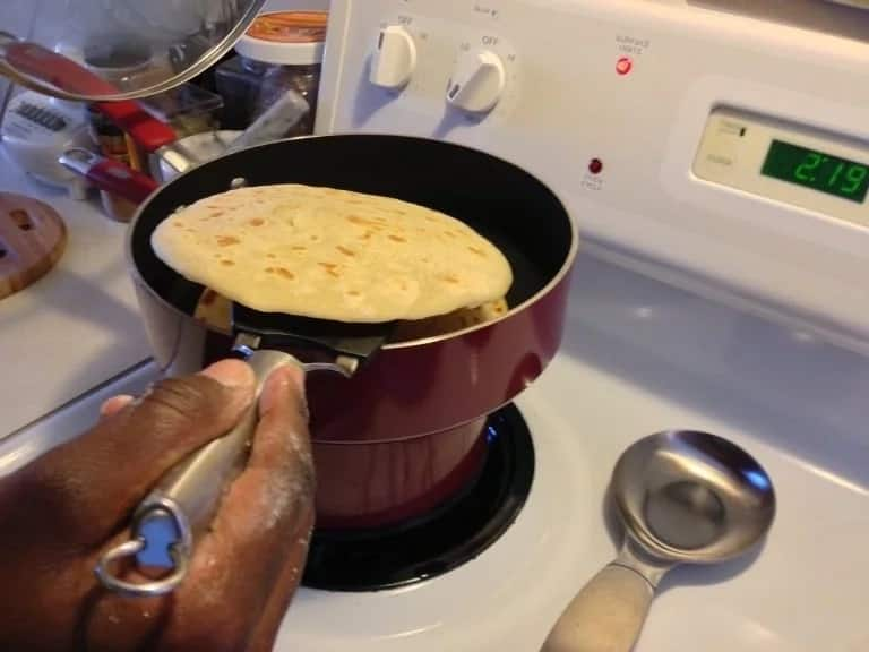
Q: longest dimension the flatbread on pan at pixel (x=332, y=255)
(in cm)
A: Probably 18.3 cm.
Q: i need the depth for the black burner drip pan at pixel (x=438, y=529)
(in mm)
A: I'd say 726 mm.
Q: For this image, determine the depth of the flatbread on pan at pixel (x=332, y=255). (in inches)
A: It's roughly 25.6 in from the lens.
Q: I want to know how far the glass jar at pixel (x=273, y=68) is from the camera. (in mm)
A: 949 mm, roughly.
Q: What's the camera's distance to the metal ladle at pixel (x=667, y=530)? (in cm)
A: The camera is 70.4 cm from the metal ladle at pixel (x=667, y=530).
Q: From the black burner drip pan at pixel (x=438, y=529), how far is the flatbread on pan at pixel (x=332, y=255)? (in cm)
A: Approximately 17.7 cm.
